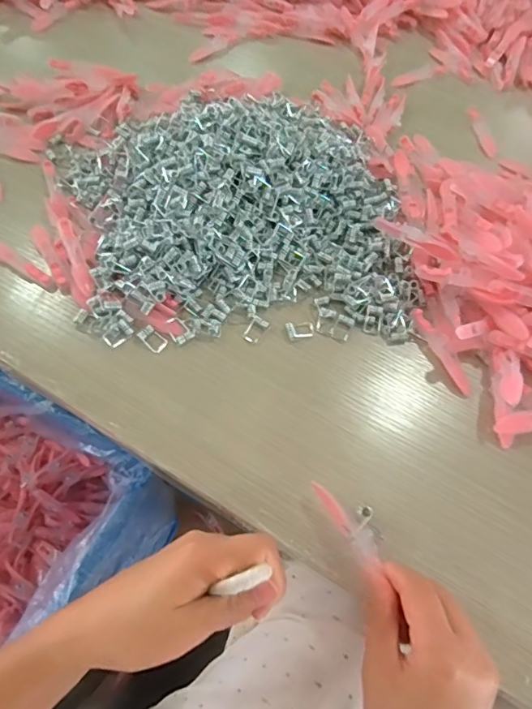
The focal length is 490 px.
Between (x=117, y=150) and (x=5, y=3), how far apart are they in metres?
0.352

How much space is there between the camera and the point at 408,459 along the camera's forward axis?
0.352 meters

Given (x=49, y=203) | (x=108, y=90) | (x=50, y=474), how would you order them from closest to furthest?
1. (x=49, y=203)
2. (x=108, y=90)
3. (x=50, y=474)

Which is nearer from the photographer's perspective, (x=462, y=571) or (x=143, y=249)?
(x=462, y=571)

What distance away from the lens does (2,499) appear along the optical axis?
755 mm

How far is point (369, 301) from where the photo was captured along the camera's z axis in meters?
0.403

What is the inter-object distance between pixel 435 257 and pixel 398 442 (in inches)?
6.52

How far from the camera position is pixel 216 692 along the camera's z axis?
36.7cm

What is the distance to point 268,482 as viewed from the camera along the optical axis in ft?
1.133

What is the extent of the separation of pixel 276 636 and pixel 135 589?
0.493 feet

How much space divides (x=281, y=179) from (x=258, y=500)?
0.271 meters

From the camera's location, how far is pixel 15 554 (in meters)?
0.735

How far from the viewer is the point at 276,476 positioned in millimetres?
347

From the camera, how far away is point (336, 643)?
1.076ft

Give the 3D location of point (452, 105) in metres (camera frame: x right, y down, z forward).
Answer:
(0.213, -0.286, 0.562)

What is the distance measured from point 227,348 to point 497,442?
0.215 metres

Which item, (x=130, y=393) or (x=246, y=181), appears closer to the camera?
(x=130, y=393)

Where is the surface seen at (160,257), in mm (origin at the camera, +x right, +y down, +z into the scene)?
(-87, -80, 403)

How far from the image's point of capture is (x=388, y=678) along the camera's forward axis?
0.256 m

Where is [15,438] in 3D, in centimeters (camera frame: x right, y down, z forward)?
(-44.0, 14.8, 86.2)

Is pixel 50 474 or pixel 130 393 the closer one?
pixel 130 393

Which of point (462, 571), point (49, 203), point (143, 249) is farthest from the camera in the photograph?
point (49, 203)

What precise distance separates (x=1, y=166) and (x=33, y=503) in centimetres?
50.5
